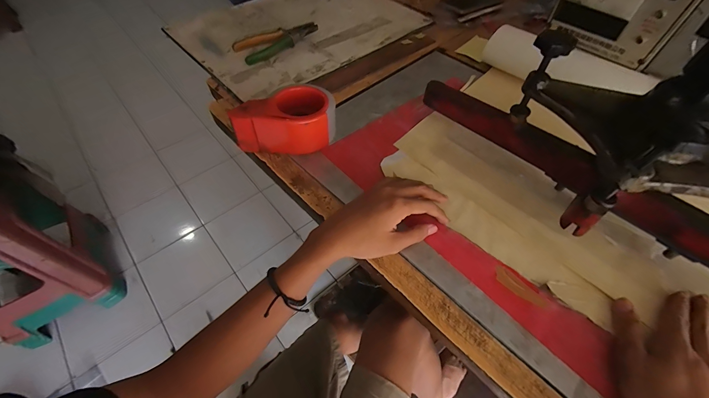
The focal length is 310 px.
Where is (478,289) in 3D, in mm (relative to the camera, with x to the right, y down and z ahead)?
(135, 99, 335)

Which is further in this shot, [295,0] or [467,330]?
[295,0]

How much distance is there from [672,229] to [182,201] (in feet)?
5.33

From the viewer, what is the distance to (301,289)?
34.6cm

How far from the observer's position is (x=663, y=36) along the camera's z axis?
1.405 ft

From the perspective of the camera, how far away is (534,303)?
32.6cm

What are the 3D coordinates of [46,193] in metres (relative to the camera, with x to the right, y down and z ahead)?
(-0.978, -0.016, 0.974)

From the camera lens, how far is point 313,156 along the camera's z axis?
0.45 meters

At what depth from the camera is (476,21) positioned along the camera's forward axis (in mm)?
721

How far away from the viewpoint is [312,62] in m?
0.59

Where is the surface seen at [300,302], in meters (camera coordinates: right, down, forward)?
(-0.063, 0.120, 0.357)

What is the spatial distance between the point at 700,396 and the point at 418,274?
23.9cm

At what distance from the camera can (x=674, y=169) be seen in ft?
0.87

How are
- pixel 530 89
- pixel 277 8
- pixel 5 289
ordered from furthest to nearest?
1. pixel 5 289
2. pixel 277 8
3. pixel 530 89

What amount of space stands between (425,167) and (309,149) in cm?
16.9

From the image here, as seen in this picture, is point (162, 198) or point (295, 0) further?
point (162, 198)

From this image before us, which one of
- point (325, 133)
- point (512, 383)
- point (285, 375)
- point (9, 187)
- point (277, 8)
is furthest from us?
point (9, 187)

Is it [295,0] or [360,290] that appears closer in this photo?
[295,0]

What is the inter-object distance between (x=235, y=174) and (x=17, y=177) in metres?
0.75

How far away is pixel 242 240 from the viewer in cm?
149.0

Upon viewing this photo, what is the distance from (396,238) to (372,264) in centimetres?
4.3

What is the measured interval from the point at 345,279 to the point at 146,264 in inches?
33.56

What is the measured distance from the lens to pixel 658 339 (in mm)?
287
